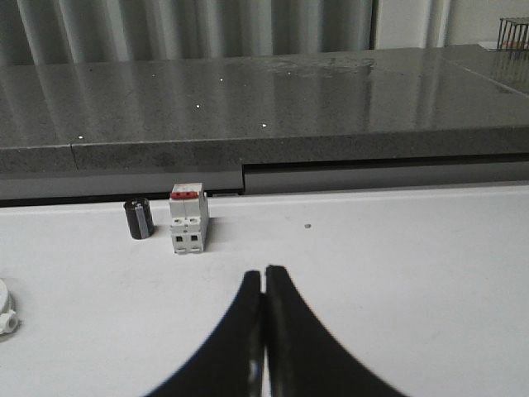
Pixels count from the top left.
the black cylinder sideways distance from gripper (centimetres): left by 15.7
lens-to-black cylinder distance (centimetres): 49.5
